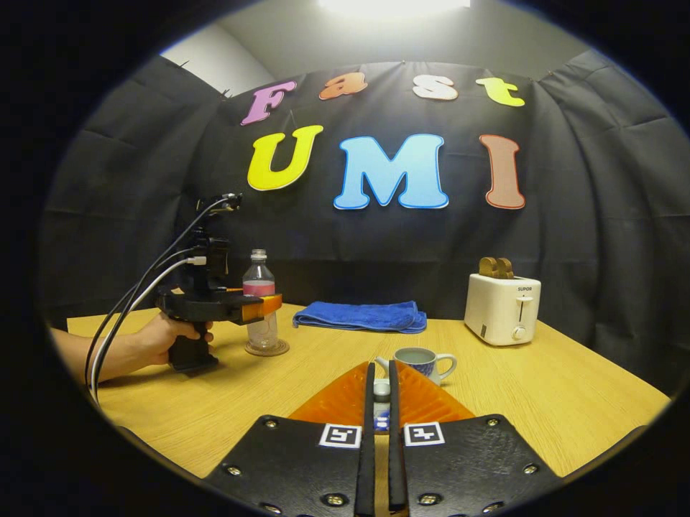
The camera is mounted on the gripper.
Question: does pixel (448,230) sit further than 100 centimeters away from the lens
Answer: No

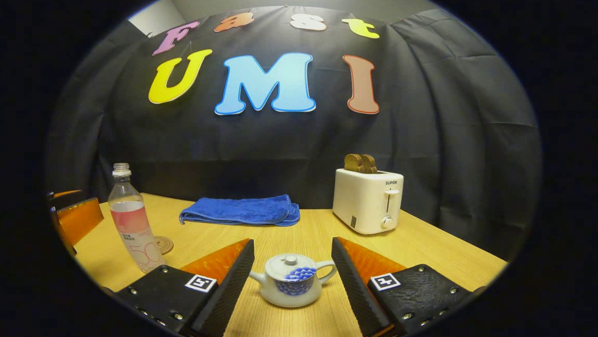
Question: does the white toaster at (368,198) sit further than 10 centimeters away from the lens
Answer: Yes

